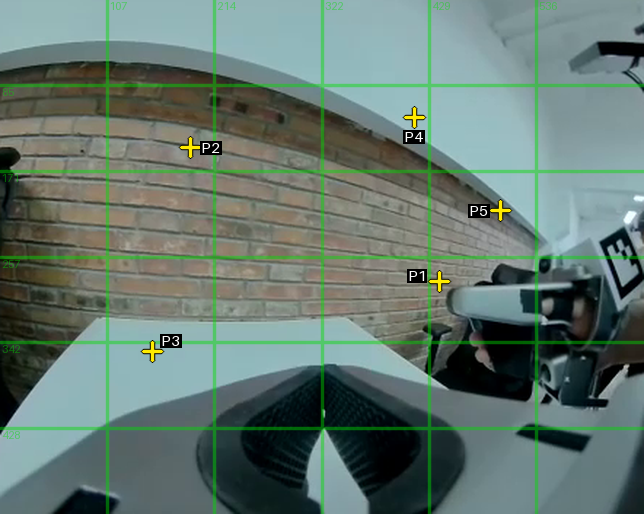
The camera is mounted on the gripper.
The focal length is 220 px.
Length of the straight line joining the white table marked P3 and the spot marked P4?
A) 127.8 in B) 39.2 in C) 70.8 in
B
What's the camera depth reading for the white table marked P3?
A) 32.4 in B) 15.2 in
B
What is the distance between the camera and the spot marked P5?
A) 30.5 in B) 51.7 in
B
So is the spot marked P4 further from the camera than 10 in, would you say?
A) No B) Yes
B
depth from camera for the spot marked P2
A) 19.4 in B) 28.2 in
A
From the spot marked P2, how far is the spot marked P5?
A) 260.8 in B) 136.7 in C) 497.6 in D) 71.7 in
D
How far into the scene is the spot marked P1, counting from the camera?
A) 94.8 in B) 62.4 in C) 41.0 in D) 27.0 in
C
